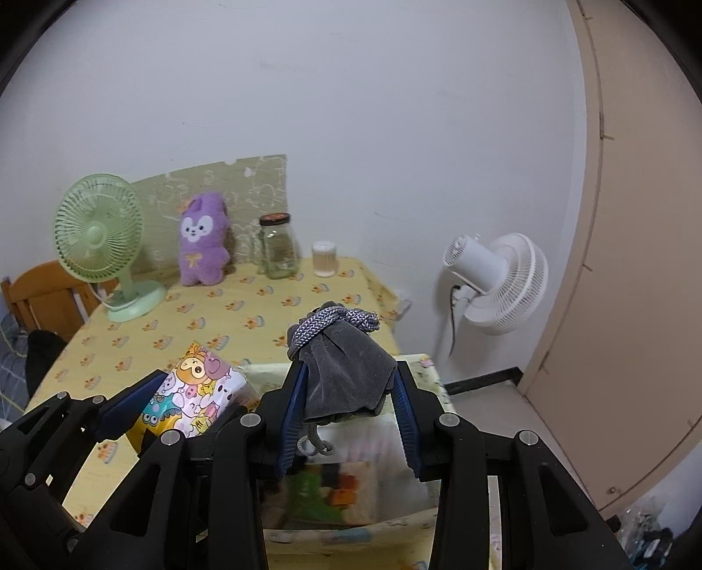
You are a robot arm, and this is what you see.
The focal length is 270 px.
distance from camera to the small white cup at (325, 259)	59.7 cm
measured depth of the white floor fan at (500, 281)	60.2 cm
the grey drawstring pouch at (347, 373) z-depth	11.1 cm
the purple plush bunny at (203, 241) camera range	54.3 cm
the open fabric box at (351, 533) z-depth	10.9 cm
